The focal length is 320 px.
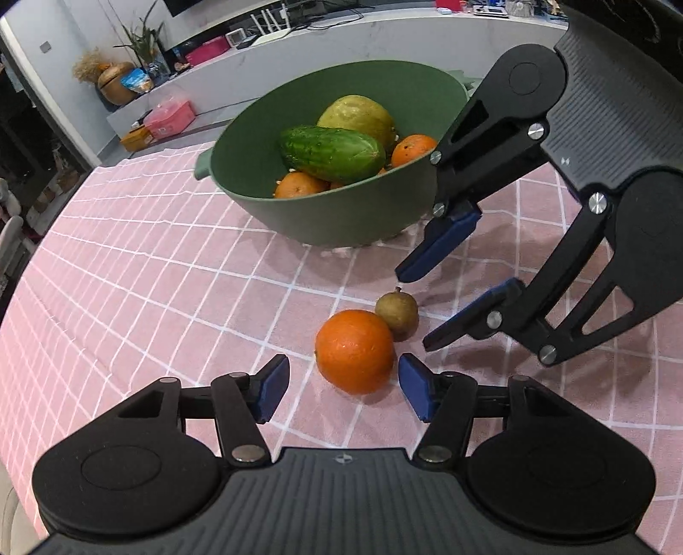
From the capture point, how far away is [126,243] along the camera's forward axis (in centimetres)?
33.6

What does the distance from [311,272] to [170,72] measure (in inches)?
89.31

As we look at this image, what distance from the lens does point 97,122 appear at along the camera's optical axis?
6.066 feet

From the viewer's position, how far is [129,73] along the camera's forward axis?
1.497 m

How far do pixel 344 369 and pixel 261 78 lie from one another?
1.724 m

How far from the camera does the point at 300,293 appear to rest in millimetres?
223

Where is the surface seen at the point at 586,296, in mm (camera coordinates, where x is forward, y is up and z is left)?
(80, -3, -77)

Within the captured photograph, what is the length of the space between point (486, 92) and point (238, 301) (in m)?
0.210

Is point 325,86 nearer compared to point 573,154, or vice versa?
point 573,154

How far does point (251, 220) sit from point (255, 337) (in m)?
0.118

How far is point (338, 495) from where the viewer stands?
0.147 feet

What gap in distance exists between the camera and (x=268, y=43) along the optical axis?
118.0cm

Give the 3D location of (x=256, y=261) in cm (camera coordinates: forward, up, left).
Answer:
(25.0, 2.0, 7.0)

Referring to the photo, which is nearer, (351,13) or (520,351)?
(520,351)

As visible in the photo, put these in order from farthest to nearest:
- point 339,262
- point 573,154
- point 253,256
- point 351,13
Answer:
point 351,13 > point 253,256 > point 339,262 > point 573,154

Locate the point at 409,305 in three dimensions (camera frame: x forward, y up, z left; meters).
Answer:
(0.166, -0.010, -0.034)

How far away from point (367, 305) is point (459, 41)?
1342 mm

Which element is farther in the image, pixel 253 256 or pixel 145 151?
pixel 145 151

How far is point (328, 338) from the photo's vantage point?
0.483 ft

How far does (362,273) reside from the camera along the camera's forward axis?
0.716 feet

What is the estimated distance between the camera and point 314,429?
6.72 inches

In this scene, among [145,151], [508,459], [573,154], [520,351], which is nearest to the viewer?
[508,459]

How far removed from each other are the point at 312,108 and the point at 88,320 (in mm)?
341
